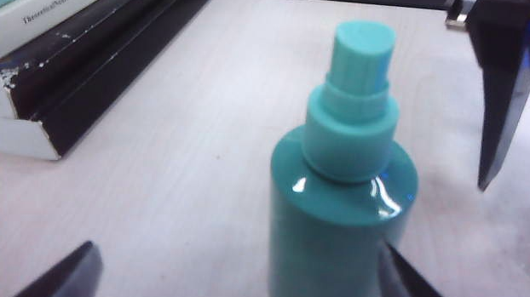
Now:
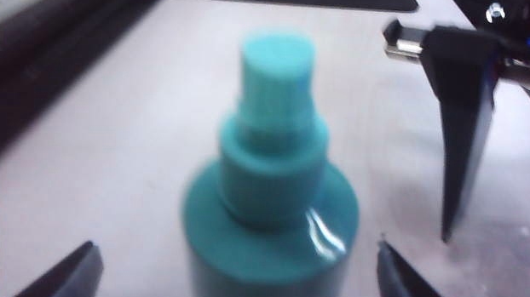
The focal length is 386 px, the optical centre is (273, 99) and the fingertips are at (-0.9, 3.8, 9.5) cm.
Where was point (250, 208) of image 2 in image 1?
[333, 165]
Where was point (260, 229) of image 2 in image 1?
[339, 184]
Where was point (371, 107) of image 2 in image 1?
[415, 99]
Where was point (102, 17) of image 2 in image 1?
[166, 7]
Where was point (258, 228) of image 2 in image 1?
[338, 183]
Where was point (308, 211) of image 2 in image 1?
[374, 177]
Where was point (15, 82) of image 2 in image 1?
[98, 62]
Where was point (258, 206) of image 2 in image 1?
[338, 161]
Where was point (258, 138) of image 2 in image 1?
[344, 105]
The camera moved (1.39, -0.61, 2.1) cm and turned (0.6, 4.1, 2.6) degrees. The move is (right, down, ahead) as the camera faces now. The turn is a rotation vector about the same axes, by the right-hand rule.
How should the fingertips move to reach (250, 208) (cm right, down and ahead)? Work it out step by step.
Match in image 1: (333, 165)
Lens distortion: small
Without the rotation = (333, 165) rotated by (-0.6, -4.1, -2.6) degrees = (308, 166)
Shift in x = 308 − 250 = 58 px
Pixels from centre = 308 − 273 = 35 px
Depth = (focal length × move right − pixels from centre × move ahead) ÷ shift = (386 × 1.39 − 35 × 2.1) ÷ 58 = (536.54 − 73.5) ÷ 58 = 463.04 ÷ 58 = 8.0 cm
Right of the camera = (x − centre x) × depth ÷ focal length = (250 − 273) × 8.0 ÷ 386 = -0.5 cm
Down from the camera = (y − centre y) × depth ÷ focal length = (208 − 99) × 8.0 ÷ 386 = 2.3 cm
Offset = (right, down, depth) − fingertips = (-0.5, 2.3, 8.0) − (-0.9, 3.8, 9.5) = (0.4, -1.5, -1.5) cm
Between the fingers? no
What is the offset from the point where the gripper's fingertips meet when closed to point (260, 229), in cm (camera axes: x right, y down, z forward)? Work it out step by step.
Match in image 1: (339, 184)
Lens distortion: small
Without the rotation = (339, 184) rotated by (-0.6, -4.1, -2.6) degrees = (315, 185)
Shift in x = 315 − 260 = 55 px
Pixels from centre = 315 − 273 = 42 px
Depth = (focal length × move right − pixels from centre × move ahead) ÷ shift = (386 × 1.39 − 42 × 2.1) ÷ 55 = (536.54 − 88.2) ÷ 55 = 448.34 ÷ 55 = 8.2 cm
Right of the camera = (x − centre x) × depth ÷ focal length = (260 − 273) × 8.2 ÷ 386 = -0.3 cm
Down from the camera = (y − centre y) × depth ÷ focal length = (229 − 99) × 8.2 ÷ 386 = 2.8 cm
Offset = (right, down, depth) − fingertips = (-0.3, 2.8, 8.2) − (-0.9, 3.8, 9.5) = (0.6, -1.0, -1.3) cm
Between the fingers? maybe
